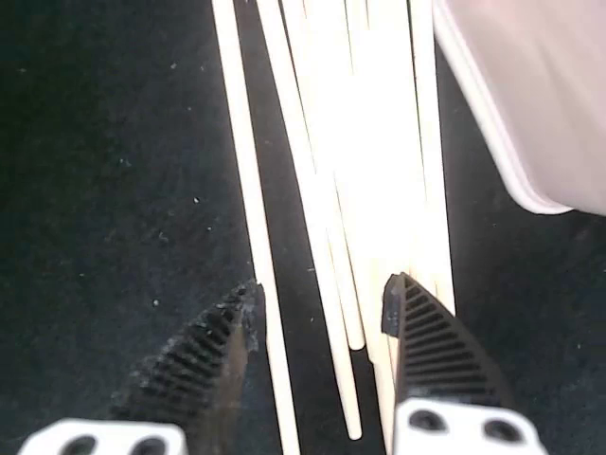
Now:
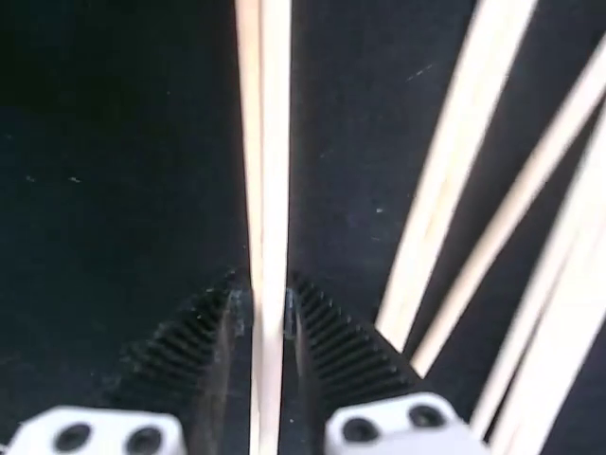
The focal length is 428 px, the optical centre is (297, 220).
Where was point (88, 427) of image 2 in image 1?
on the gripper
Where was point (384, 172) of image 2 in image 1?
[197, 149]
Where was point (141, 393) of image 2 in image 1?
on the gripper
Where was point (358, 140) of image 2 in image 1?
[159, 124]
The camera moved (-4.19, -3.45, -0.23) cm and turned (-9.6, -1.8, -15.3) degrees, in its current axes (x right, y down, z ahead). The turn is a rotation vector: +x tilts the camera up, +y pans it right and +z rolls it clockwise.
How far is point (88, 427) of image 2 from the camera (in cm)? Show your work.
Match in image 1: it moves with the camera, so can't triangulate
Depth by eye ~ 7.1 cm
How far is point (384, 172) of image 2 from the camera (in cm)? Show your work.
Match in image 1: (197, 149)
Lens distortion: small
Corrected for the turn = (197, 149) rotated by (9.6, 1.8, 15.3) degrees = (239, 50)
Shift in x = 239 - 384 = -145 px
Pixels from centre = 239 - 297 = -58 px
Depth = (focal length * move right - pixels from centre * move ahead) / shift = (428 * (-4.19) - (-58) * (-0.23)) / (-145) = (-1793.32 - 13.34) / (-145) = -1806.66 / (-145) = 12.5 cm
